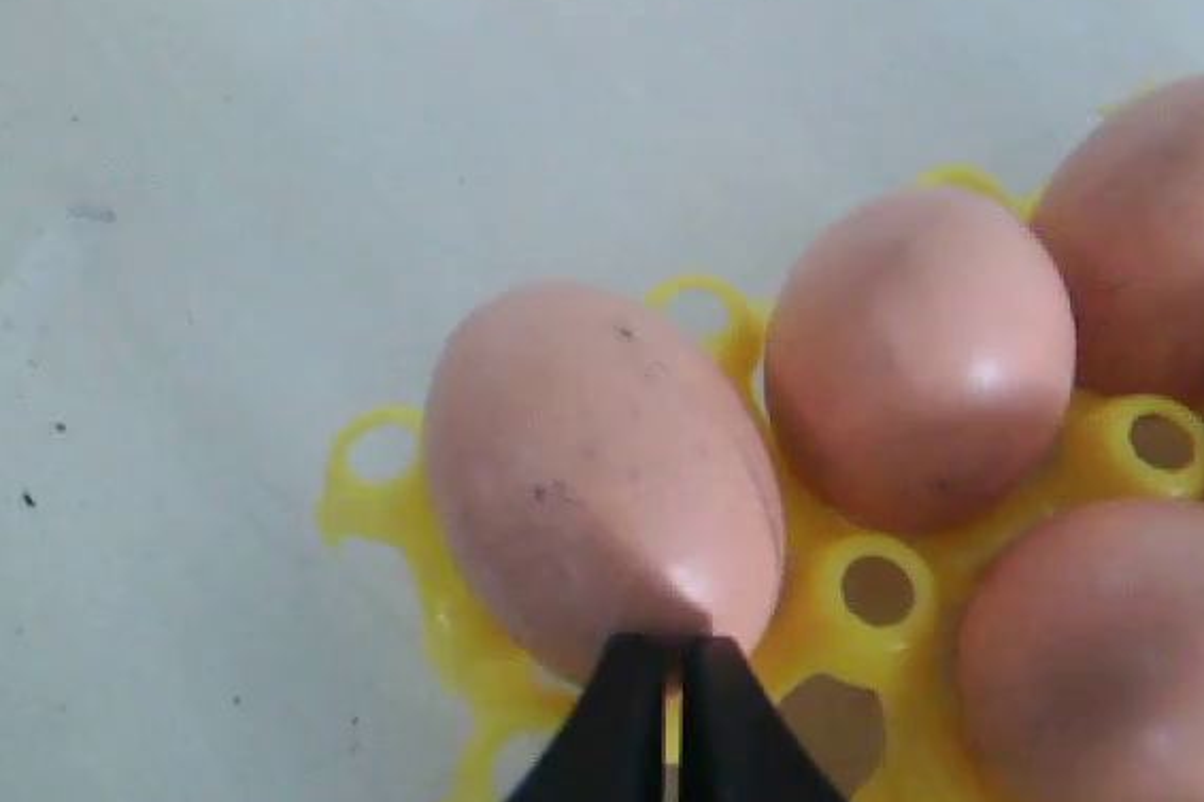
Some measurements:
Input: How wide should I open the fingers to get around the corner egg?
Output: 42 millimetres
Input: Which would the camera see as farther away: the corner egg or the tray?
Output: the tray
